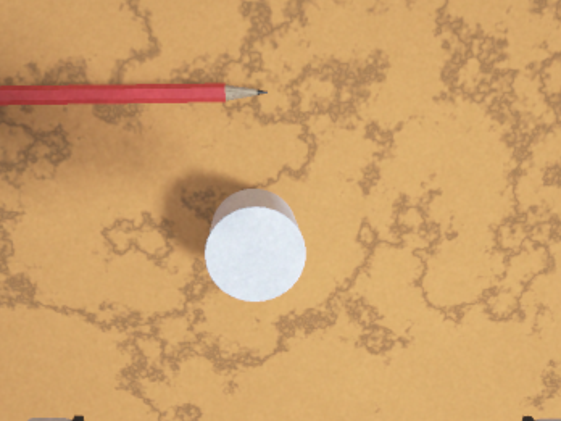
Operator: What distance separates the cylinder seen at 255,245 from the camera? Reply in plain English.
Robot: The depth is 190 millimeters.
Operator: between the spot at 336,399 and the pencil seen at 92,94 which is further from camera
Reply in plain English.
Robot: The spot at 336,399 is further away.
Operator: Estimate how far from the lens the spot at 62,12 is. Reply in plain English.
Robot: Depth: 197 millimeters.
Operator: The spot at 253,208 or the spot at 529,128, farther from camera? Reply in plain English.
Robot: The spot at 529,128, by depth.
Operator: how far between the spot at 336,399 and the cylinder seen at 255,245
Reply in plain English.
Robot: roughly 128 millimeters
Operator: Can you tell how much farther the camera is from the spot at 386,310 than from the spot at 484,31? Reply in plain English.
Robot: 33 millimeters.
